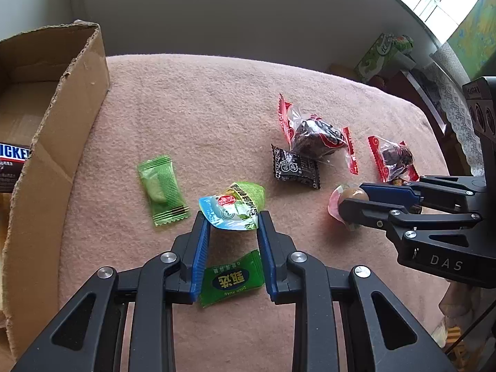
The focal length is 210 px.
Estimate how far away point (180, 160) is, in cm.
14.9
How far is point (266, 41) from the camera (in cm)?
63.7
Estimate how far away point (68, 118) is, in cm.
9.7
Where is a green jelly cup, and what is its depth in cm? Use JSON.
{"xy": [233, 207], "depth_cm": 11.5}
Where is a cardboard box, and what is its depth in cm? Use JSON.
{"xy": [51, 154], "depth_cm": 8.3}
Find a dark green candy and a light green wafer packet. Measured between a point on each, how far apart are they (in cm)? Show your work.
Dark green candy: pixel (231, 278), depth ~ 11.6 cm
Light green wafer packet: pixel (161, 190), depth ~ 13.1 cm
Gap in the image plane ~ 6.9 cm
Depth gap = 13.1 - 11.6 = 1.5 cm
Total distance = sqrt(gap in the image plane**2 + depth gap**2) = sqrt(6.9**2 + 1.5**2) = 7.1 cm
